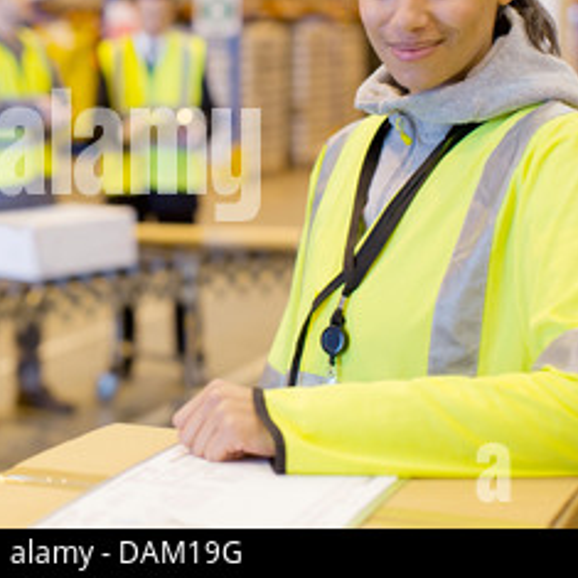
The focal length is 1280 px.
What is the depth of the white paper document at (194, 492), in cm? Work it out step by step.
Endpoints: (35, 526), (396, 479)
Real size ≈ 34.4 cm
Apparent size = √((396 − 35)² + (526 − 479)²) = 364 px
Depth = focal length × real size / apparent size = 1280 × 34.4 / 364 = 121.0 cm
